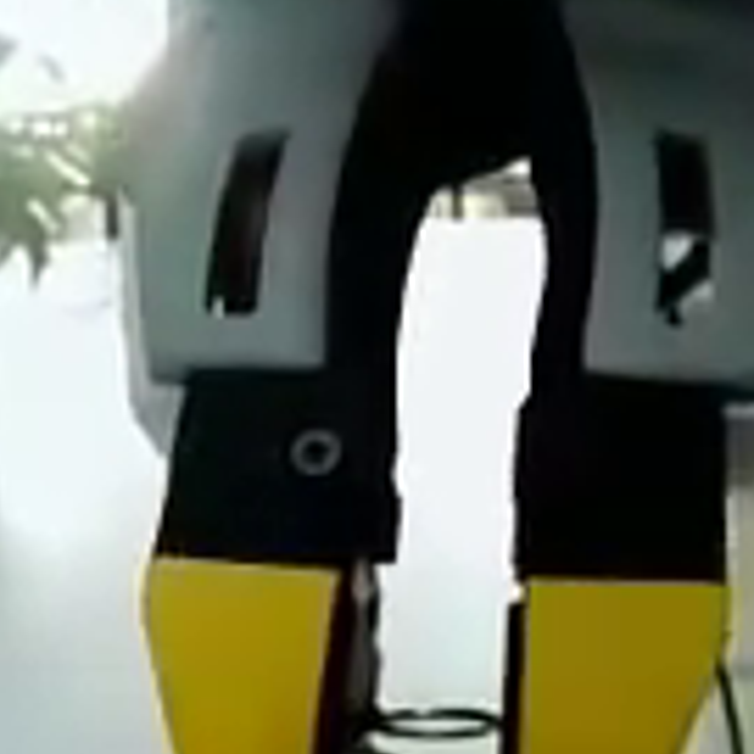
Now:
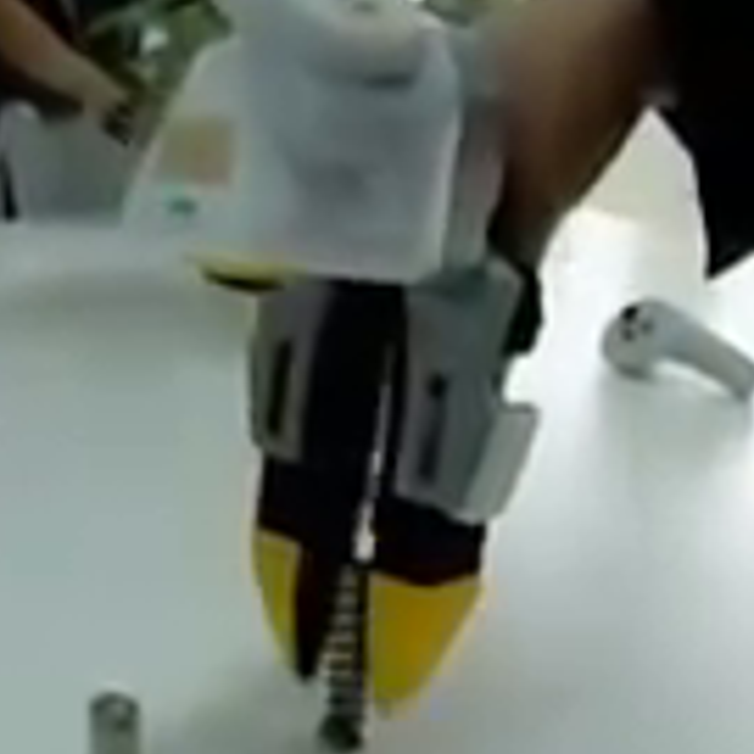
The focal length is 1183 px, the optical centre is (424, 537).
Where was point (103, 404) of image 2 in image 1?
out of view
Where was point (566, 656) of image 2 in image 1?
out of view
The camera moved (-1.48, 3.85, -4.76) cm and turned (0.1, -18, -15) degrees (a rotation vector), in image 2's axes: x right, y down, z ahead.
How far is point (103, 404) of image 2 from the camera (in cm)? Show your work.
Same point in image 1: out of view, so can't triangulate
Depth by eye ~ 68.6 cm
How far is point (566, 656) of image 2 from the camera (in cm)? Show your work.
Same point in image 1: out of view, so can't triangulate
Depth by eye ~ 43.0 cm
